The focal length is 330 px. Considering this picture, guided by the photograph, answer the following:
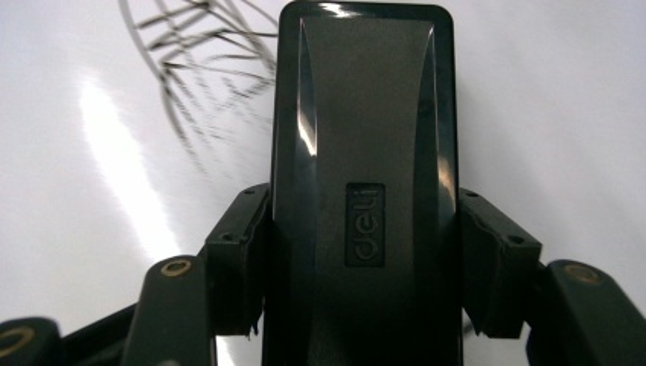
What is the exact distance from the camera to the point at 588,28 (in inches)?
5.05

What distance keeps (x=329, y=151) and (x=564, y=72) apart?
109mm

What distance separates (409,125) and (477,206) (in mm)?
25

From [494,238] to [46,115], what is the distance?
141mm

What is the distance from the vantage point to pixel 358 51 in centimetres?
7.9

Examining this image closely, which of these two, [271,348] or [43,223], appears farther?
[43,223]

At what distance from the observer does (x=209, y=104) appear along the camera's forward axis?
4.52 inches

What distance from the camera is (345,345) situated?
0.073m

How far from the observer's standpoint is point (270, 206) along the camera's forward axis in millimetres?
79

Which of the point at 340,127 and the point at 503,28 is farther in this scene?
the point at 503,28

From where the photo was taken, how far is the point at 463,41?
0.125 meters

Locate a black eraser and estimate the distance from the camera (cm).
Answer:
(364, 189), 7.5 cm

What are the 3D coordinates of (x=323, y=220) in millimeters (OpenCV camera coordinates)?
(0, 8, 75)

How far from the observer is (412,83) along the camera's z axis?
0.078 meters

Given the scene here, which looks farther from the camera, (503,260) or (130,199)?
(130,199)

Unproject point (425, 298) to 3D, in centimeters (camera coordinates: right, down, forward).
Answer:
(2.3, 2.6, 7.4)

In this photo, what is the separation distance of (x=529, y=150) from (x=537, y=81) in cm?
2.7

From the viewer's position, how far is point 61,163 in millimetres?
110
